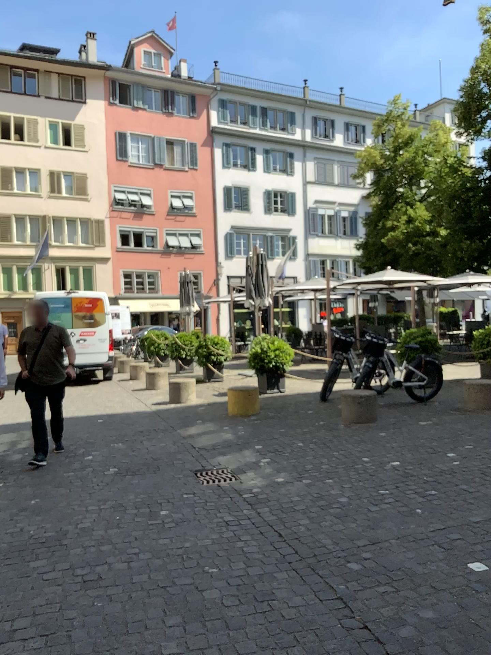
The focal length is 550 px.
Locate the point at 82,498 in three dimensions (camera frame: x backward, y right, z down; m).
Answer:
(-4.52, -1.35, 1.42)

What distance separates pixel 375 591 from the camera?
2.86m

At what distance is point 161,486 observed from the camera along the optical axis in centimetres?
484

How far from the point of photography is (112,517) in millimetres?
4078

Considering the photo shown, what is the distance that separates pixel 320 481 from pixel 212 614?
230cm

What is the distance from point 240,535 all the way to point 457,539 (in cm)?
138

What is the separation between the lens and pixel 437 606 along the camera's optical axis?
8.78ft

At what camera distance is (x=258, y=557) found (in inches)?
131

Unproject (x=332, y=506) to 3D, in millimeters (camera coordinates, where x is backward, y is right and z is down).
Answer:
(-4164, 651, 1370)

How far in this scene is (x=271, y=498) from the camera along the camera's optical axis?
443cm

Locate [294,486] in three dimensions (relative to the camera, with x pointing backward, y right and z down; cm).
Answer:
(-474, 41, 138)

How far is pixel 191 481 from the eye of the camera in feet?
16.4

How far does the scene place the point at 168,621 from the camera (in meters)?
2.62

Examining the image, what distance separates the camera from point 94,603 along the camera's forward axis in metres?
2.79
